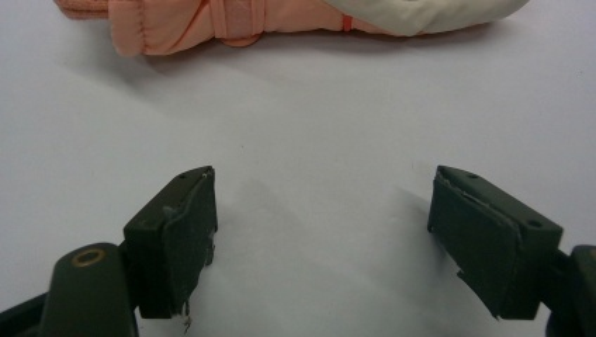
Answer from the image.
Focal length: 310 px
Q: From this vantage point, how far off is point (373, 125)?
A: 13.6 cm
Q: From this vantage point, how far off is point (83, 84)?
A: 14.4 cm
Q: From this vantage point, how far off is point (175, 282)?
A: 6.7 cm
Q: From this vantage point, how far off is point (96, 238)?
A: 11.1 cm
Q: From this vantage point, how far off is point (290, 274)?
A: 10.7 cm
Q: From this vantage point, how far off is point (242, 183)?
A: 12.3 cm
Q: How far apart are point (373, 125) and point (83, 84) in real space, point to point?
A: 13.7 cm
Q: What's the distance to point (288, 101) from the camera position?
A: 14.2 cm
